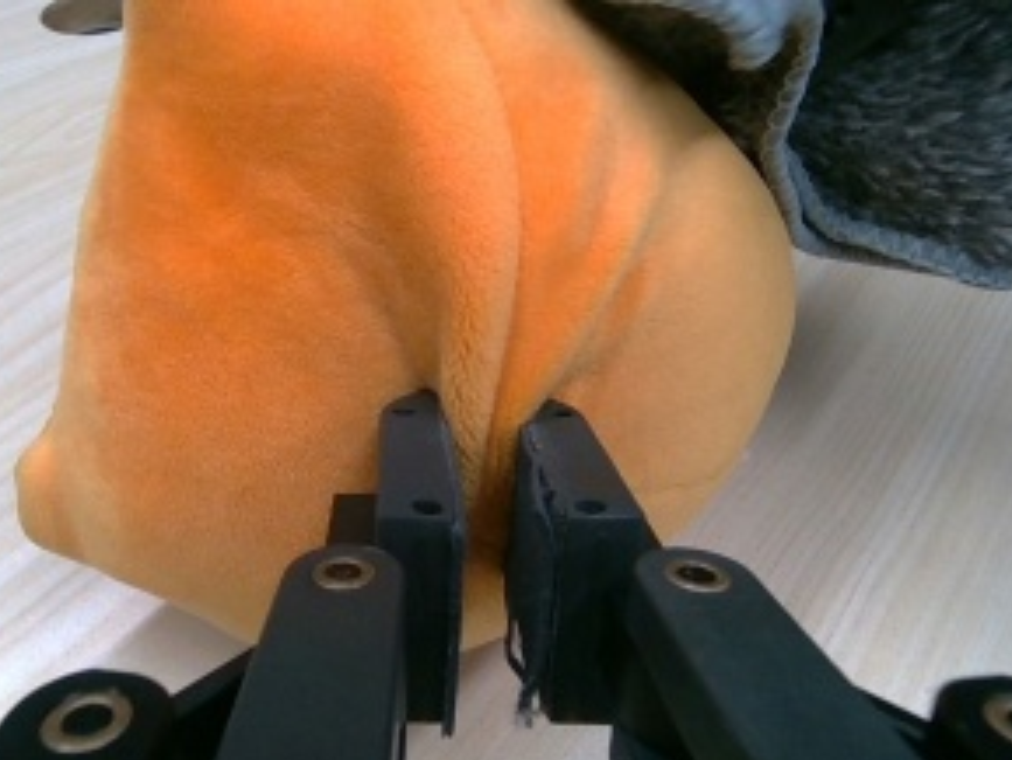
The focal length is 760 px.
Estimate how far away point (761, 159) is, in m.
0.12
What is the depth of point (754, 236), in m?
0.11
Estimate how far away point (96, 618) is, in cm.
16.0
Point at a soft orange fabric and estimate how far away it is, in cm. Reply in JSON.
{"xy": [421, 201], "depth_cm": 9.0}
